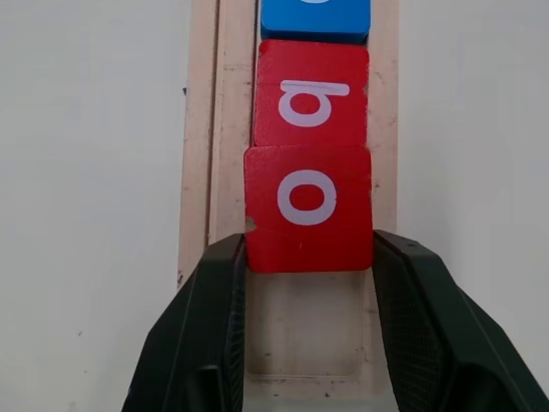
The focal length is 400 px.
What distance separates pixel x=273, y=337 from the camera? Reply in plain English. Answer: From the lens, pixel x=273, y=337 is about 11.0 cm away.
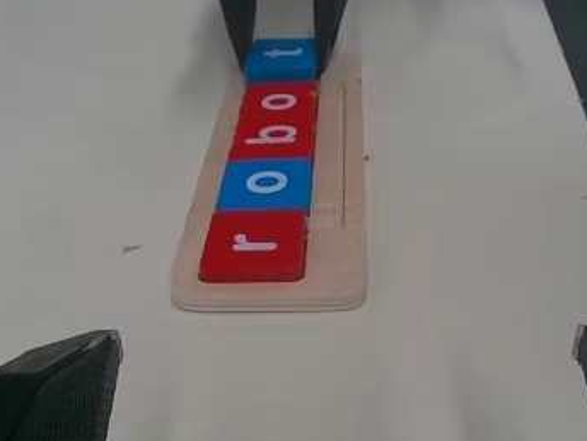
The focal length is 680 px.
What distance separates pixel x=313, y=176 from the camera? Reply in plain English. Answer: From the lens, pixel x=313, y=176 is about 25.8 cm away.
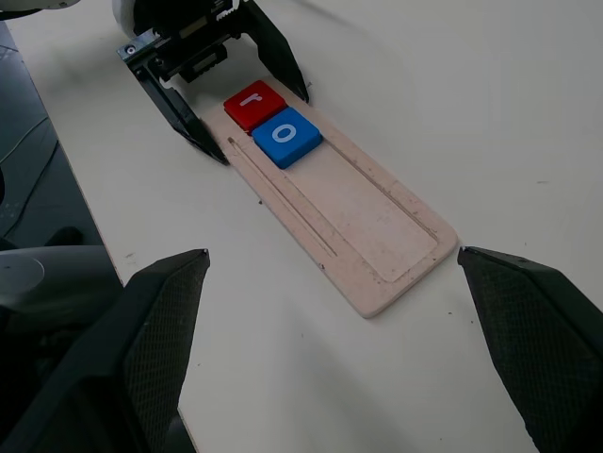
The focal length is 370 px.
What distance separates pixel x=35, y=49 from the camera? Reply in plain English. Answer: From the lens, pixel x=35, y=49 is about 35.4 cm away.
